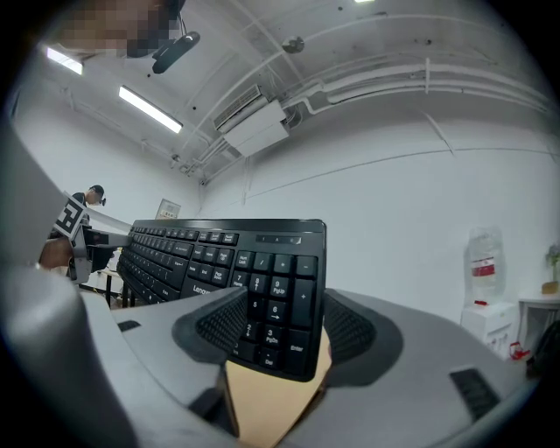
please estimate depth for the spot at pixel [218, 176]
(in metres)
2.850 metres
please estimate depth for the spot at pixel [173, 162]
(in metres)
2.328 metres
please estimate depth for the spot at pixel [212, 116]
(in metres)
1.690 metres
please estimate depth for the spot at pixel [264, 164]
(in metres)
2.039 metres
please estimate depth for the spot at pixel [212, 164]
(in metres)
2.640 metres
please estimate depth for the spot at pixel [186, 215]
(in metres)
2.708 metres
